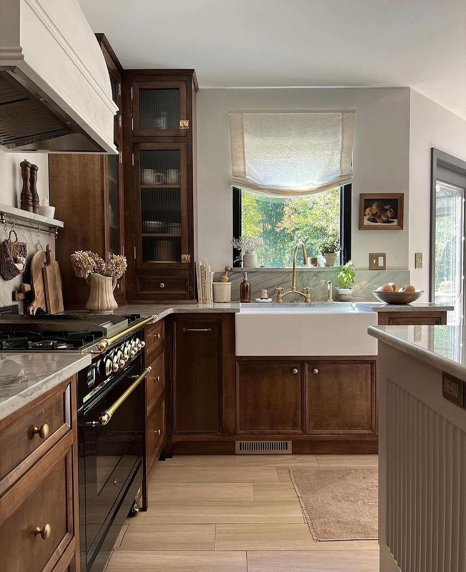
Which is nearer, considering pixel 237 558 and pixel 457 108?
pixel 237 558

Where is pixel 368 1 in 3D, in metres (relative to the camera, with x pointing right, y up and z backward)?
(0.70, 1.47, -2.54)

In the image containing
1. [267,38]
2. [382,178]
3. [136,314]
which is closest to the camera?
[136,314]

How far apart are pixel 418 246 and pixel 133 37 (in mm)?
2592

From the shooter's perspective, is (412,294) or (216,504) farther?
(412,294)

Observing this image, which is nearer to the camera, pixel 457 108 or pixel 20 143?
pixel 20 143

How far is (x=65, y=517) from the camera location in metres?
1.33

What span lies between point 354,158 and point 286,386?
6.17ft

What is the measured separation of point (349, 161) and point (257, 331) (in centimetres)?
162

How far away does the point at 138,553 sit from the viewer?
2.07m

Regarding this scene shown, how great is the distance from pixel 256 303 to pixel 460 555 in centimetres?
260

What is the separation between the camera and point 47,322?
1892mm

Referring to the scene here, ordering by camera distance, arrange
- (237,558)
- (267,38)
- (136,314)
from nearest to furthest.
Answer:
(237,558), (136,314), (267,38)

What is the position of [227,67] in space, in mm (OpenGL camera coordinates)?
(-38, 1521, -3406)

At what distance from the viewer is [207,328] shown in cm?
315

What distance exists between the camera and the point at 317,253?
154 inches

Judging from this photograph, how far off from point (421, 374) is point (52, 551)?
109 centimetres

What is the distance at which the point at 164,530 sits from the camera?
2.26 meters

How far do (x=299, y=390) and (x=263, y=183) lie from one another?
5.37ft

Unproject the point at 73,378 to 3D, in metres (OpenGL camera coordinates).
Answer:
(-0.44, -0.26, -1.36)

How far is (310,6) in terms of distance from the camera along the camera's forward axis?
258 centimetres

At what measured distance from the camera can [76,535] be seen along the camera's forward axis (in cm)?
139

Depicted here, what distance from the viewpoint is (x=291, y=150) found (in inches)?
150
